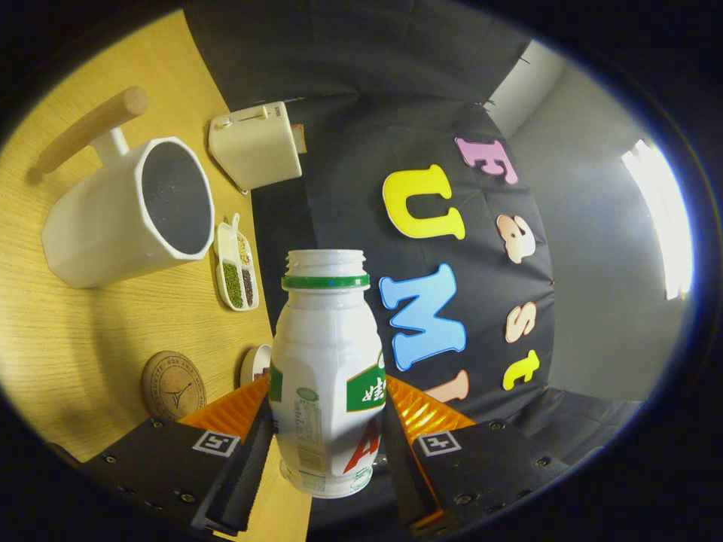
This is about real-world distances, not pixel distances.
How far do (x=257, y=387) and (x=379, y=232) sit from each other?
0.637m

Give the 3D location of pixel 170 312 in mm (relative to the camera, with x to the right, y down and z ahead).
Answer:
(-180, 45, 180)

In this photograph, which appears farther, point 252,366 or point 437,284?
point 437,284

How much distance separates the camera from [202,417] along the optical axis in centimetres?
7.5

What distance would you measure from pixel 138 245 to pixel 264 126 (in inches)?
13.96

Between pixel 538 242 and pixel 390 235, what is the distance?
2.131 ft

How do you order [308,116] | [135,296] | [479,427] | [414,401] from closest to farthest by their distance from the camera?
[479,427], [414,401], [135,296], [308,116]

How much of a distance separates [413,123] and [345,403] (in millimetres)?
980

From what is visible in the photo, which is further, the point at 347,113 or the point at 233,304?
the point at 347,113

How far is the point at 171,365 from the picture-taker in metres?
0.148

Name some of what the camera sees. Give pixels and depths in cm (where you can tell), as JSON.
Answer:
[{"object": "large white cup", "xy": [132, 214], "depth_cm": 6.7}, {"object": "cream toaster-like box", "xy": [255, 144], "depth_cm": 33.3}, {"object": "round cork coaster", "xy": [172, 386], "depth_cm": 13.7}, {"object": "white plastic bottle", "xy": [326, 360], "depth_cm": 9.4}, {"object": "wooden table", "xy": [69, 332]}]

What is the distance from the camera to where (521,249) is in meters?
0.789

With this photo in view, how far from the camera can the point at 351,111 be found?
717 mm

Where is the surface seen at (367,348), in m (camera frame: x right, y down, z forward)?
(0.003, 0.039, 0.104)

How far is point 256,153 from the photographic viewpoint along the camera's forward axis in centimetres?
35.6

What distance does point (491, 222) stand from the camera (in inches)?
30.48

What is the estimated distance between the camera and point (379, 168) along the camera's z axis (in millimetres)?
721

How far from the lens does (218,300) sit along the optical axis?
293 millimetres
